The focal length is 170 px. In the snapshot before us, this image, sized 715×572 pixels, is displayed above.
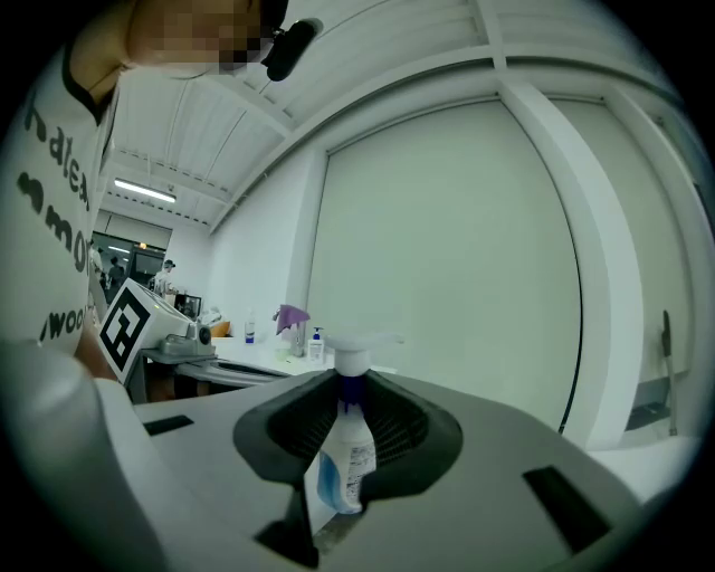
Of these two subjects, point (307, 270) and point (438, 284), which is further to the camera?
point (307, 270)

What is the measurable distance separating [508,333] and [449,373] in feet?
1.009

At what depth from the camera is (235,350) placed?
756 millimetres

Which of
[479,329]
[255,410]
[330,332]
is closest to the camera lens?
[255,410]

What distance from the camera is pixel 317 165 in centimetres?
130.2

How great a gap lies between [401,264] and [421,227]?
0.226m

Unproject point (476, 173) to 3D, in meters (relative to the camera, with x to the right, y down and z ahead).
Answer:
(0.646, -0.618, 0.686)

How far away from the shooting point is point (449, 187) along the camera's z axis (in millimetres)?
764

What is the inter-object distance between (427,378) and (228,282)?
2386mm

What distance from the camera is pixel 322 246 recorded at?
1216 mm

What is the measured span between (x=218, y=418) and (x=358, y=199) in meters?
1.261

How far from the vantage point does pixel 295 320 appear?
0.808 metres

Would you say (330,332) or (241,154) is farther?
(241,154)

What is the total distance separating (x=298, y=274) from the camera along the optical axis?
1157 mm

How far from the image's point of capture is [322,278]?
1.156m

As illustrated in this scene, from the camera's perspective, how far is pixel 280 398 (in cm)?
7.0

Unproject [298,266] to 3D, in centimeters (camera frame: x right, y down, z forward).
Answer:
(-40.3, -16.1, 115.9)

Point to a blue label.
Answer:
(329, 483)
